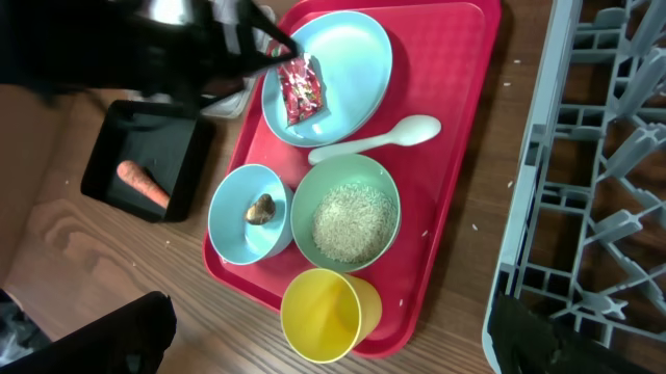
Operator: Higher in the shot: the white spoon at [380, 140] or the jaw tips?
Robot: The white spoon at [380, 140]
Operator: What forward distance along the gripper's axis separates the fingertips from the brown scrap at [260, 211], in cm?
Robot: About 27.8 cm
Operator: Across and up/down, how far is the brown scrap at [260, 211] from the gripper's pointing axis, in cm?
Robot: Left: 8.3 cm, down: 12.1 cm
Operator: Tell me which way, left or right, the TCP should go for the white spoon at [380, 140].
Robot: Right
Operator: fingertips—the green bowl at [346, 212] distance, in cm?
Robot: About 27.4 cm
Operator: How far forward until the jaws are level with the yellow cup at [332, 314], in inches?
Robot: About 7.3 in
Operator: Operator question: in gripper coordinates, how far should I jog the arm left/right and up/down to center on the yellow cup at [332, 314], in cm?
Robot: Right: 0.2 cm, down: 18.9 cm
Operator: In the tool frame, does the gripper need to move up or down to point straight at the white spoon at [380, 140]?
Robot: Down
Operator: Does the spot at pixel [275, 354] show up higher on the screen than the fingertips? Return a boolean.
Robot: False
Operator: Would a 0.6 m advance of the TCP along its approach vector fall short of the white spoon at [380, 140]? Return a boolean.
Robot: False
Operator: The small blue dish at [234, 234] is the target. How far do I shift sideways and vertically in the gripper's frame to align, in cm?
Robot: Left: 12.4 cm, down: 16.5 cm
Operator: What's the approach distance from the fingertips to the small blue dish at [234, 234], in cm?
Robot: About 29.6 cm
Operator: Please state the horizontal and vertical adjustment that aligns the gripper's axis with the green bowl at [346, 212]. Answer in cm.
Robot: Right: 1.6 cm, down: 10.8 cm
